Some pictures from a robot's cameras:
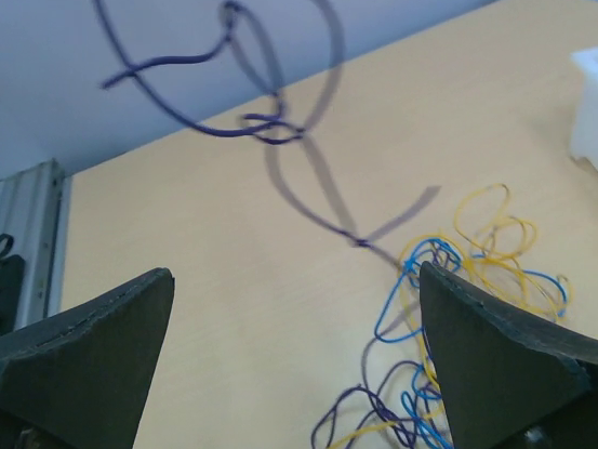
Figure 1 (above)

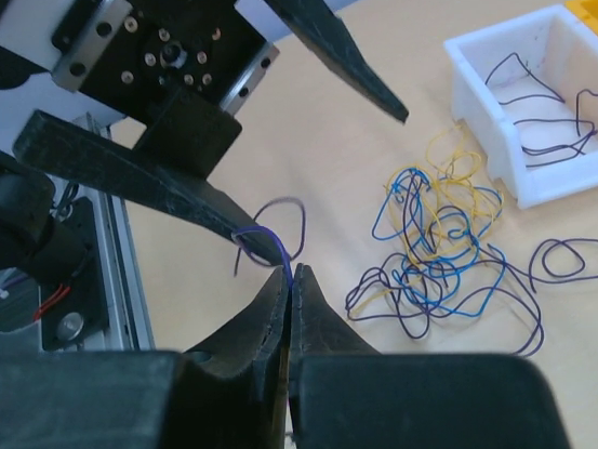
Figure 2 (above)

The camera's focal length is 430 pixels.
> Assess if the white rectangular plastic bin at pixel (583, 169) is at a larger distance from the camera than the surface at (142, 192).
Yes
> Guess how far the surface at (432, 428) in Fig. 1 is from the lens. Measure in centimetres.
23.6 cm
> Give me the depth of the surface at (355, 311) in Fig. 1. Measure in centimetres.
30.5 cm
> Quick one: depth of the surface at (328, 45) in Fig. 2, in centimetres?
18.2 cm
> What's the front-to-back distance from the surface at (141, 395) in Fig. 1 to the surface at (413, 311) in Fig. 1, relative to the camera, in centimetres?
16.9 cm
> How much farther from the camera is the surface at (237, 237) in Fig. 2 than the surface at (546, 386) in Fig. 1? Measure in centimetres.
13.4 cm
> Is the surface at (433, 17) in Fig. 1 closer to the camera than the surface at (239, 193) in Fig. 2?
No
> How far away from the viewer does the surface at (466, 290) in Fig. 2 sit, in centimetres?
35.9 cm
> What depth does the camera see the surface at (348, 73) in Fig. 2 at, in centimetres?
18.6 cm
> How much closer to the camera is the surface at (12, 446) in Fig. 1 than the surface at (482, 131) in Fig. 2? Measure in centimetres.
34.0 cm
